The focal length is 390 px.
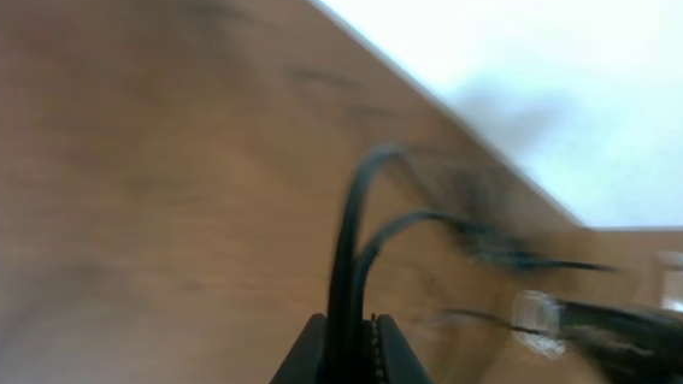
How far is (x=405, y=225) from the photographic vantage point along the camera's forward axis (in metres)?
0.540

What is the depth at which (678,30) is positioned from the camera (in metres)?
0.388

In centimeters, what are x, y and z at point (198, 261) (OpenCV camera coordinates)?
(-13.1, 6.4, 36.0)

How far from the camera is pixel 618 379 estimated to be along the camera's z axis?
0.307m

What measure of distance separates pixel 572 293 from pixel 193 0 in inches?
36.83

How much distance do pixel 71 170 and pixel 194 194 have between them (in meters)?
0.094

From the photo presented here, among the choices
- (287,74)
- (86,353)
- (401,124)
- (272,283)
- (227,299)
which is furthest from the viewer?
(401,124)

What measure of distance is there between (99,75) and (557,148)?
0.657 m

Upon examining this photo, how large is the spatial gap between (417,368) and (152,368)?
33.5 cm

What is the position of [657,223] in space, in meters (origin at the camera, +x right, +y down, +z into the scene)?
(0.709, 0.070, 0.847)

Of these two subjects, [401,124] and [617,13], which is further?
[401,124]

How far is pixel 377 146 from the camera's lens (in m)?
0.517

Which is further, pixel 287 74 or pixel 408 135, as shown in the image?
pixel 408 135

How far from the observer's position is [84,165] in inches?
12.21

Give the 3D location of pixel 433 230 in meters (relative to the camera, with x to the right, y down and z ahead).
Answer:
(0.136, 0.057, 0.578)

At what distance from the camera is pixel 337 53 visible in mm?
483

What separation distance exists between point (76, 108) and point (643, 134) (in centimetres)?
70.6

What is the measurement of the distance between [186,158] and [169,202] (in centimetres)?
4.3

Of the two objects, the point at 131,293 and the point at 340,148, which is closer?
the point at 131,293

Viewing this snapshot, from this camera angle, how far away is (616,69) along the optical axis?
454 millimetres

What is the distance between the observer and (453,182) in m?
0.619

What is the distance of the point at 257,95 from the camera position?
16.11 inches

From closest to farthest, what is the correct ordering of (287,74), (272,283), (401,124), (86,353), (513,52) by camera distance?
(86,353)
(272,283)
(287,74)
(513,52)
(401,124)
